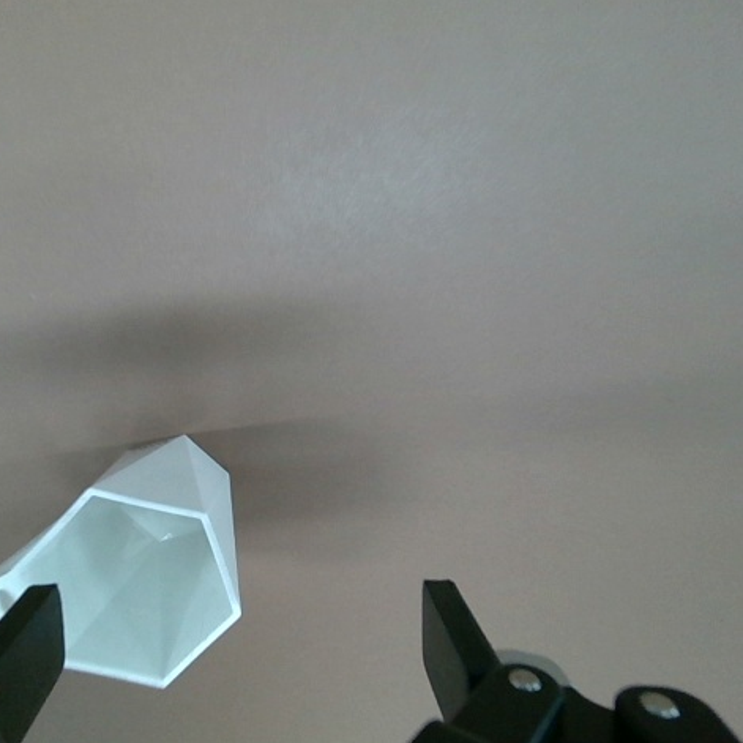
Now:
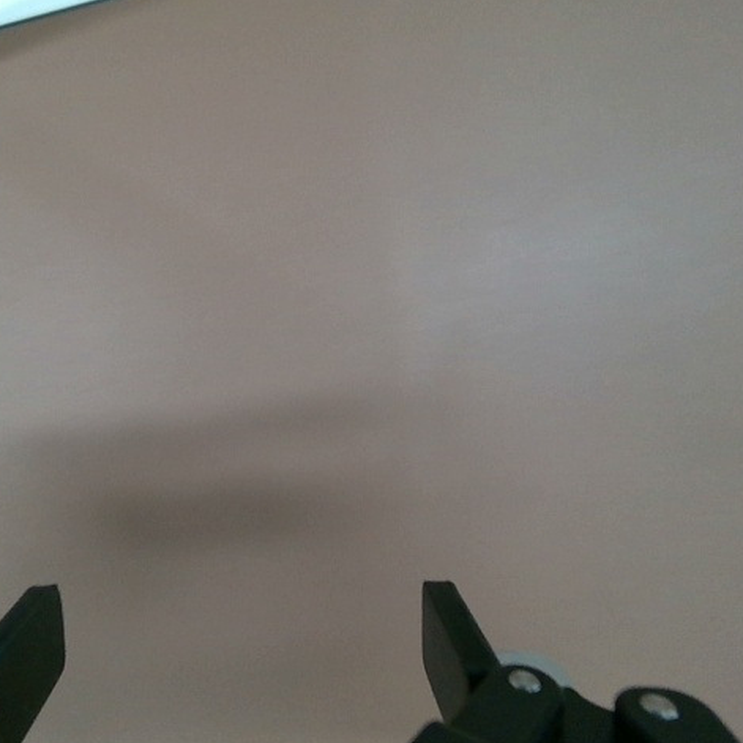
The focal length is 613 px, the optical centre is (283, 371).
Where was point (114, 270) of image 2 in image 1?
out of view
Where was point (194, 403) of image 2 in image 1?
out of view
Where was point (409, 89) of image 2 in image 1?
out of view
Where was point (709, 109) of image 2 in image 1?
out of view
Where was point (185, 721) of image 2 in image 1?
out of view
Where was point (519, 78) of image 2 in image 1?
out of view
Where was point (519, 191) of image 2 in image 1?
[34, 14]
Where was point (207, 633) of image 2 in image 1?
out of view
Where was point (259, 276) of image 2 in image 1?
out of view
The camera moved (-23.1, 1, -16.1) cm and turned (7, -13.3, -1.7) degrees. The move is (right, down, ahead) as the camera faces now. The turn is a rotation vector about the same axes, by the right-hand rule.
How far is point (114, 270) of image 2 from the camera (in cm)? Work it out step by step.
In image 1: out of view, so can't triangulate
Estimated depth: about 57.0 cm
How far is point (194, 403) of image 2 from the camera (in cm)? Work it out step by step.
In image 1: out of view, so can't triangulate
Estimated depth: about 56.1 cm
